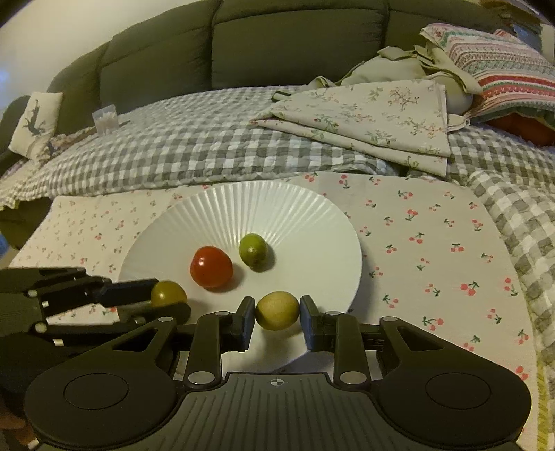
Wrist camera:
[request] What's the as-the-crow-flies distance from the spot at (323,125) to the spot at (314,139), in cm? Reply in plain English.
[reply] My estimate is 2.6 centimetres.
[request] How far is the spot at (357,165) from where the picture was taken, in cm? Reply in plain English.
[reply] Somewhere near 30.0 centimetres.
[request] Need to know how much deeper the spot at (341,91) is than the spot at (449,177). Answer in cm. Reply in plain English.
[reply] About 15.2 centimetres.
[request] Does the spot at (223,240) sit beyond the 60 centimetres mark from the camera? Write 1 for yes and 0 for no.
[reply] 0
[request] The spot at (244,291) and the spot at (314,139): which one is nearer to the camera? Reply in plain English.
[reply] The spot at (244,291).
